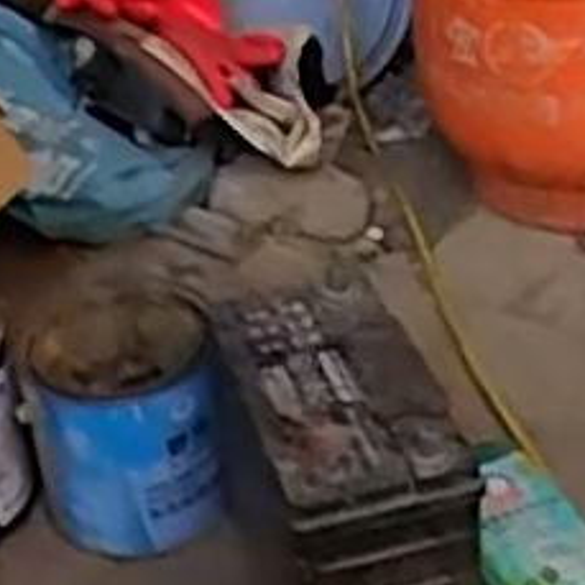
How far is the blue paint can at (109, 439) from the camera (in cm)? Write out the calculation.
Edge pixels: (120, 289), (120, 559)
True span ≈ 21.5 cm
Span in the image = 559 - 289 = 270 px
Focal length ≈ 1540 px
Distance from the camera = focal length * true span / span in the image = 1540 * 21.5 / 270 = 122.6 cm
